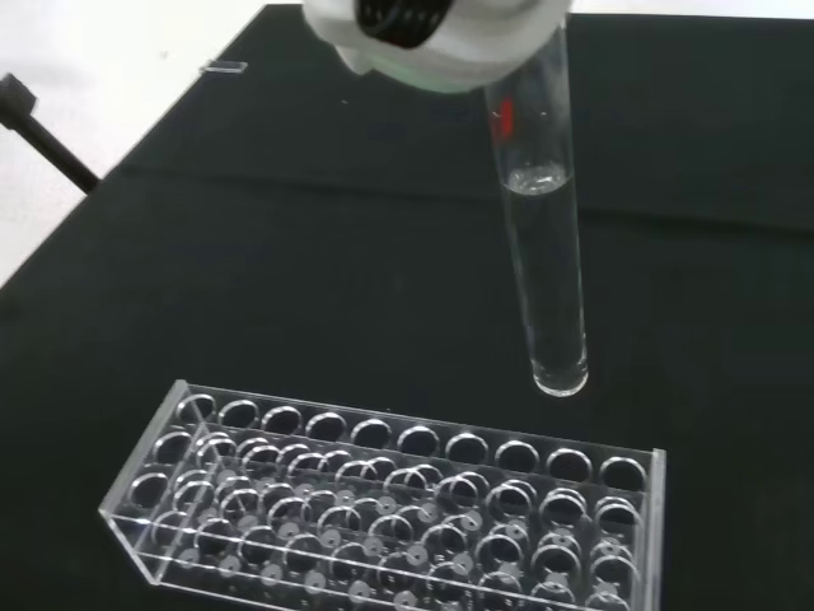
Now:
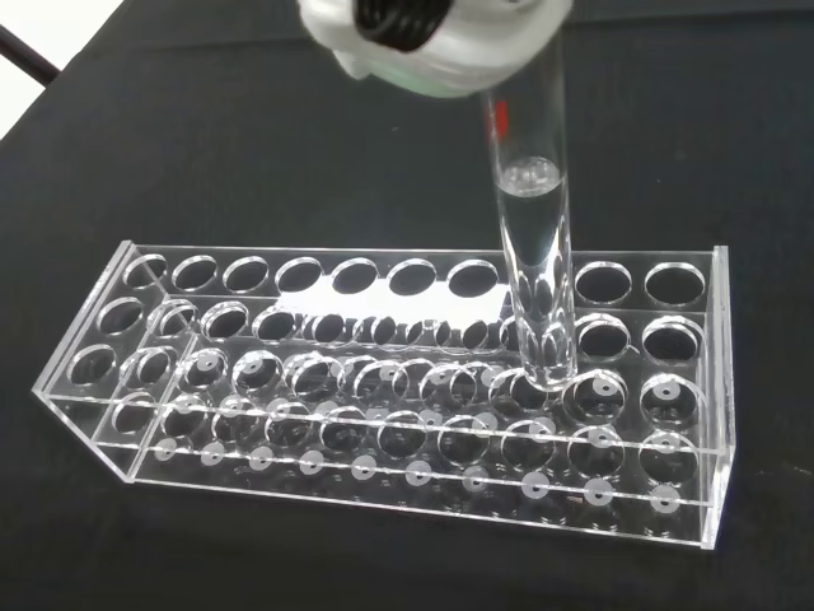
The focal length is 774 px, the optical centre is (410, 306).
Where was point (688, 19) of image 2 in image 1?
[648, 219]
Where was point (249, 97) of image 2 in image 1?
[273, 234]
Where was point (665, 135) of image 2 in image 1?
[623, 321]
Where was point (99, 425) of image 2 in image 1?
[141, 538]
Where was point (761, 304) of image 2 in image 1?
[688, 483]
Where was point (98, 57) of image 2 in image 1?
[136, 174]
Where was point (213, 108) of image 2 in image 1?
[239, 240]
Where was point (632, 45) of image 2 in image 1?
[601, 235]
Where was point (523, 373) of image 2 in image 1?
[499, 530]
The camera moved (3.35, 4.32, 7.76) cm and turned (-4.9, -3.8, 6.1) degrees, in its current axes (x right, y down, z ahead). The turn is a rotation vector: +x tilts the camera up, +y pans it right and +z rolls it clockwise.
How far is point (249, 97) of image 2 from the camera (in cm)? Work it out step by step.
In image 1: (273, 234)
Lens distortion: small
Corrected for the turn = (273, 234) rotated by (4.9, 3.8, -6.1) degrees = (314, 180)
Parallax in y = 180 - 97 = 83 px
Pixels from centre = 180 - 306 = -126 px
Depth = (focal length × move down - pixels from centre × move ahead) / parallax = (774 × 4.32 - (-126) × 7.76) / 83 = (3343.68 - (-977.76)) / 83 = 4321.44 / 83 = 52.1 cm
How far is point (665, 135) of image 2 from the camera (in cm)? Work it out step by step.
In image 1: (623, 321)
Lens distortion: small
Corrected for the turn = (623, 321) rotated by (4.9, 3.8, -6.1) degrees = (677, 228)
Parallax in y = 228 - 135 = 93 px
Pixels from centre = 228 - 306 = -78 px
Depth = (focal length × move down - pixels from centre × move ahead) / parallax = (774 × 4.32 - (-78) × 7.76) / 93 = (3343.68 - (-605.28)) / 93 = 3948.96 / 93 = 42.5 cm
